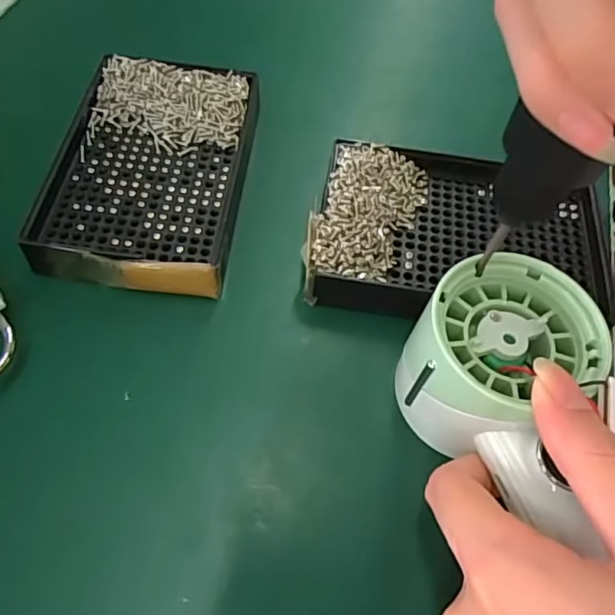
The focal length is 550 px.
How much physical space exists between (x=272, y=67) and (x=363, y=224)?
0.512 feet

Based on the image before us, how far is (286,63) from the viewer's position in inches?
14.05

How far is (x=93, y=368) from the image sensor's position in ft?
0.81

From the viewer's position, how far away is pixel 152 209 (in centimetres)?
27.1

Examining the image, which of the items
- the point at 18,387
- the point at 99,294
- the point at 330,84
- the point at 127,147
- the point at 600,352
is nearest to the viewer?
the point at 600,352

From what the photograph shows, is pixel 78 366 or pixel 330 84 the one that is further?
pixel 330 84

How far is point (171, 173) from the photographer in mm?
283

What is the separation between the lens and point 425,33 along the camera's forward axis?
15.17 inches

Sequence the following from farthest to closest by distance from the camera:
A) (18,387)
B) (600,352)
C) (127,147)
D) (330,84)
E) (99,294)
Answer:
(330,84), (127,147), (99,294), (18,387), (600,352)

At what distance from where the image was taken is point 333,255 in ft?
0.82

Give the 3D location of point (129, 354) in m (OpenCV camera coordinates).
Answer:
(-0.082, 0.021, 0.252)

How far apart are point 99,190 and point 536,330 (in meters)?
0.21

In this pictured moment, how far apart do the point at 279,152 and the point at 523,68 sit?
7.88 inches

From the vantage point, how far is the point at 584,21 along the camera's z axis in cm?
11.4

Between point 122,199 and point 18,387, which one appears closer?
point 18,387

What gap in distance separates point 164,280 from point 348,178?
0.331 ft

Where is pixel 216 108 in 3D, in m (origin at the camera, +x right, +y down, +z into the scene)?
(-0.050, -0.110, 0.302)

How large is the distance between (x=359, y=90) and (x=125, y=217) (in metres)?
0.18

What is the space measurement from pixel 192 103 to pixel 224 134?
0.03m

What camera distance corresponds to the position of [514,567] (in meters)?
0.15

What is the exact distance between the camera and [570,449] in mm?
163

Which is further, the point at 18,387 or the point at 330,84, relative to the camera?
the point at 330,84

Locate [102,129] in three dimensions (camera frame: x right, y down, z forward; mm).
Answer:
(-110, -95, 294)
